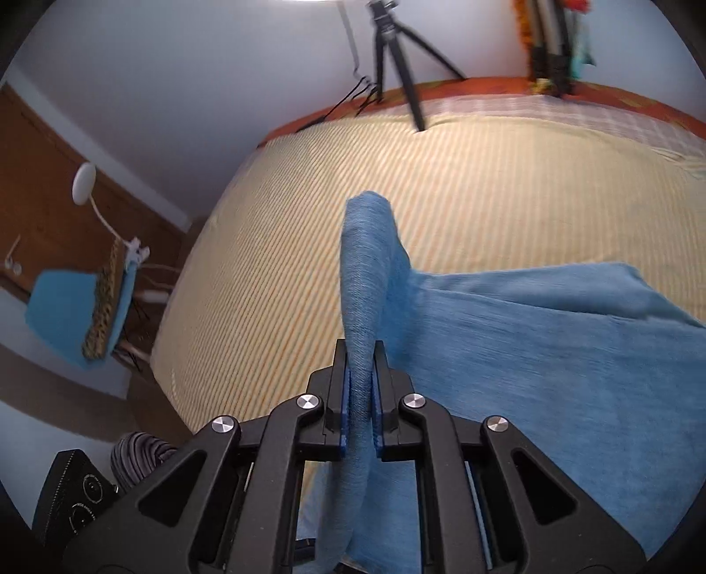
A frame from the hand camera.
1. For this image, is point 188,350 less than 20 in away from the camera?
Yes
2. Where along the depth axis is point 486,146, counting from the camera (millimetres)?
Its depth is about 269 mm.
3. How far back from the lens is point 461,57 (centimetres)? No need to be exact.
Roughly 33 cm from the viewpoint.
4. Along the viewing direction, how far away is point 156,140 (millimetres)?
Approximately 700 mm.
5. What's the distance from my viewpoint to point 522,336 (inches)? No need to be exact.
The depth is 6 in.
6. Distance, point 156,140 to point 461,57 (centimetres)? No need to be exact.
Roughly 98 cm in a straight line.
